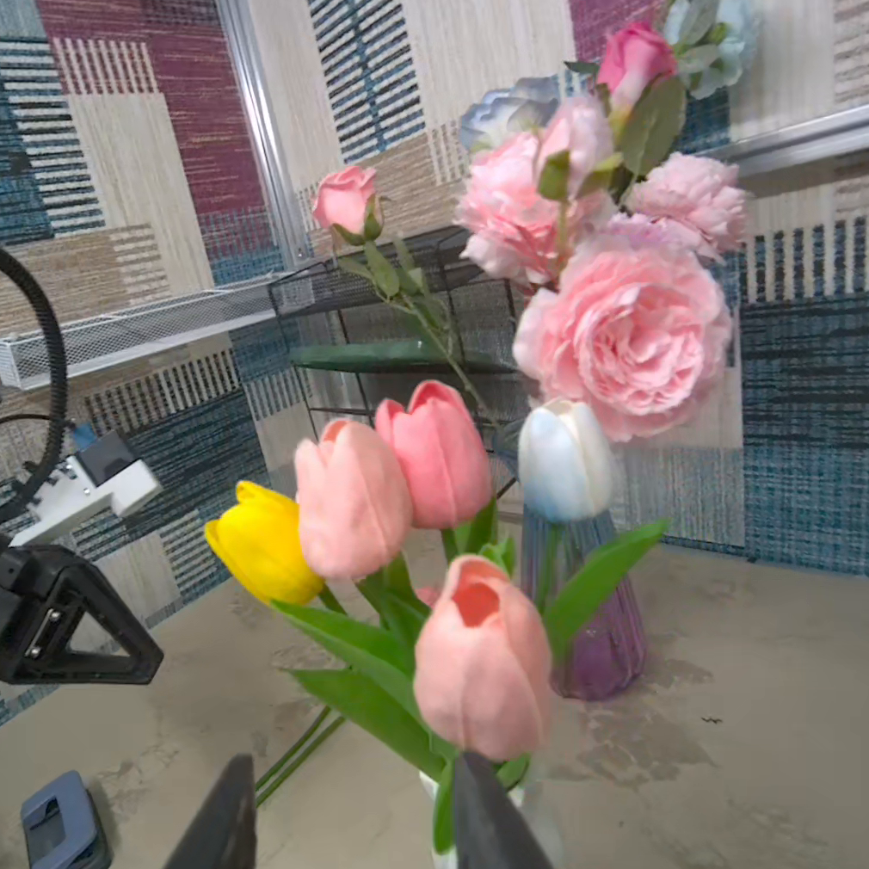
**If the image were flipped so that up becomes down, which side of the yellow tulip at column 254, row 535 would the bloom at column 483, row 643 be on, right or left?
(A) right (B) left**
(A)

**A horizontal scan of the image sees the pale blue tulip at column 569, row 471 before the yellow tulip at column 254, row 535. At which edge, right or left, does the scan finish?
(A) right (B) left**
(B)

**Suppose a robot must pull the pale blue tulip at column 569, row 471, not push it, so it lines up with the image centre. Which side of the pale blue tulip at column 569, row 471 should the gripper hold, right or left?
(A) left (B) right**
(A)

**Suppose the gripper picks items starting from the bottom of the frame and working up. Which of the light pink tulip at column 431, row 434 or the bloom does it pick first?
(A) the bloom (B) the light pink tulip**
(A)

